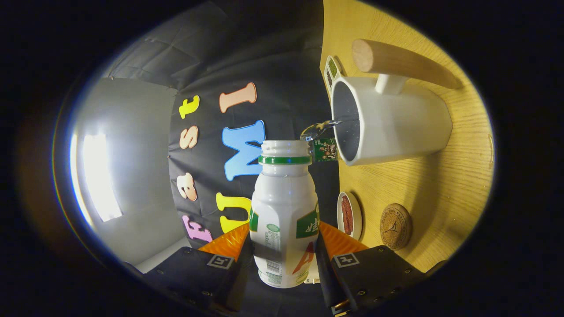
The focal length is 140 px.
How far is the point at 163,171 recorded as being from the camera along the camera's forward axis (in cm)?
102.8

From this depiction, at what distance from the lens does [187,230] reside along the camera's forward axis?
0.954 m

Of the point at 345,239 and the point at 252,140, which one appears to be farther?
the point at 252,140

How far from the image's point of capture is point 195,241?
0.936 metres

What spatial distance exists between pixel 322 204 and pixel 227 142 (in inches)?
28.57

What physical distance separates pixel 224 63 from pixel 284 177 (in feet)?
4.671

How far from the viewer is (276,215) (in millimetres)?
89

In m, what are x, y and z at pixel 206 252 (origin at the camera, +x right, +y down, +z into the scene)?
(-0.050, 0.065, 0.064)

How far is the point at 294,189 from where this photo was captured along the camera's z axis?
94 millimetres

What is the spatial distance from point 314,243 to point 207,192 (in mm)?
1002

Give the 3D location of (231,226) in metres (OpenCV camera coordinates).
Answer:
(-0.372, 0.491, 0.856)

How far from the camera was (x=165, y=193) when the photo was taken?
3.310 ft

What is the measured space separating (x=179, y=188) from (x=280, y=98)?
1.143 metres

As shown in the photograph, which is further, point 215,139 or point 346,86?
point 215,139

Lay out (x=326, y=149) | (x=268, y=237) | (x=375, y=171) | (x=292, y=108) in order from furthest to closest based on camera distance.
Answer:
(x=292, y=108) → (x=326, y=149) → (x=375, y=171) → (x=268, y=237)

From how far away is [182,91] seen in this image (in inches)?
39.64

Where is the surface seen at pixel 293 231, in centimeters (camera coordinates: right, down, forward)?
(0.5, 5.3, 9.0)

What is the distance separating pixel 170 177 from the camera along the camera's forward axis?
39.36 inches

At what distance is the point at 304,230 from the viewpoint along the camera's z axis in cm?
9.3

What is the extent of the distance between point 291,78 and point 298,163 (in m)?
0.967

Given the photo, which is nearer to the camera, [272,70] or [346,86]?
[346,86]

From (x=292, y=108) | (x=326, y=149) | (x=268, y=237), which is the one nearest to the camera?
(x=268, y=237)
